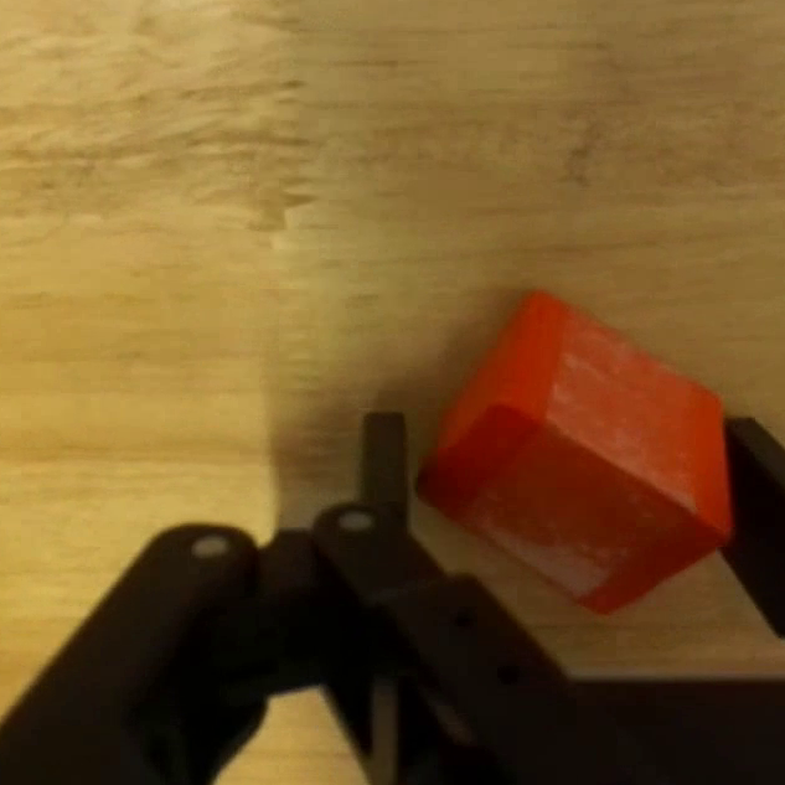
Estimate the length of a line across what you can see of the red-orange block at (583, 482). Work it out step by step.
Actual size ≈ 4.1 cm
Edges: (529, 565), (661, 364)
Size in the image = sqrt((661 - 529)^2 + (565 - 364)^2) = 240 px
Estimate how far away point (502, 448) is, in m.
0.14
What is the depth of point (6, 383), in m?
0.18
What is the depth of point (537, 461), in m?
0.14
